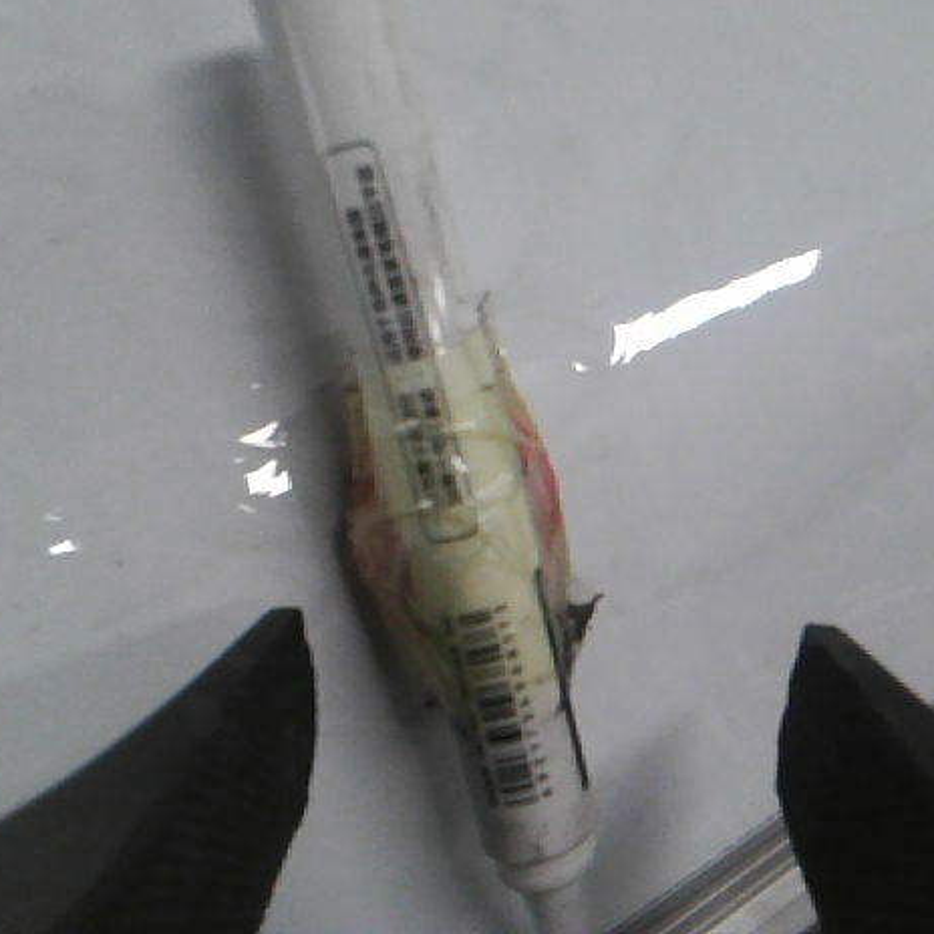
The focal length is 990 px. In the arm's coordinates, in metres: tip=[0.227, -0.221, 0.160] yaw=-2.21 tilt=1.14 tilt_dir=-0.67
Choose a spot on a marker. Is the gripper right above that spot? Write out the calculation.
Marker: pixel (457, 546)
Spot straight below the gripper: (547, 693)
Offset right in the picture ≈ -0.012 m
Offset up in the picture ≈ 0.007 m
Picture right, in the arm's axes = (cos(yaw), sin(yaw)) = (cos(-2.21), sin(-2.21)) = (-0.597, -0.803)
Picture up, in the arm's axes = (-sin(yaw), cos(yaw)) = (0.803, -0.597)
Move = offset right · picture right + offset up · picture up = -0.012 · (-0.597, -0.803) + 0.007 · (0.803, -0.597) = (0.013, 0.005) m
Target = tip + move = (0.227, -0.221) + (0.013, 0.005) = (0.240, -0.216) m
Length of the move = √(0.013² + 0.005²) = 0.014 m
Lined up (within 0.02 m)? 0.014 < 0.02, so yes
